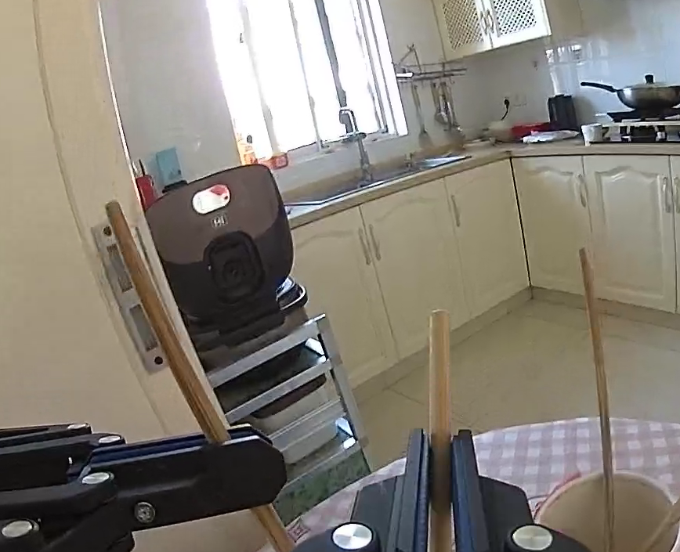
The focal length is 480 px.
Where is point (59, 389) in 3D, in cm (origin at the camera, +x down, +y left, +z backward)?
(8.9, 25.1, -36.4)

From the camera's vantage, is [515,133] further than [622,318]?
Yes

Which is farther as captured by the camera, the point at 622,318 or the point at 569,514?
the point at 622,318

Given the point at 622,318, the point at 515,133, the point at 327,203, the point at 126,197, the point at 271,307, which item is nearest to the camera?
the point at 126,197

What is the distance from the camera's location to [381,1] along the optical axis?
2.333 m

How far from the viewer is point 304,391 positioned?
1.018 meters

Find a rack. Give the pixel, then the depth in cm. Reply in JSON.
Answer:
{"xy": [271, 351], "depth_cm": 95.4}

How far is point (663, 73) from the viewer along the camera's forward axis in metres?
1.724

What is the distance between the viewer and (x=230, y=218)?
880mm

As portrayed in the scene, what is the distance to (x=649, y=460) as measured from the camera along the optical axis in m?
0.327

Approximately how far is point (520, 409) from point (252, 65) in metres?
1.899

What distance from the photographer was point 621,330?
5.809 ft

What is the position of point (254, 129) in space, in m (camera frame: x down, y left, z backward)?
(-0.688, 0.422, -2.198)

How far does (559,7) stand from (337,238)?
5.175ft

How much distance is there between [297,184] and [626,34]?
1.746 meters

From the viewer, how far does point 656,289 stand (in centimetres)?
167.9

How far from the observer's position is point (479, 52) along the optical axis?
2.348 metres

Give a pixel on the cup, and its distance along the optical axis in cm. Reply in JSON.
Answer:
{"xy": [594, 511], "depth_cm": 21.7}

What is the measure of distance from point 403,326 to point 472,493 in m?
1.860
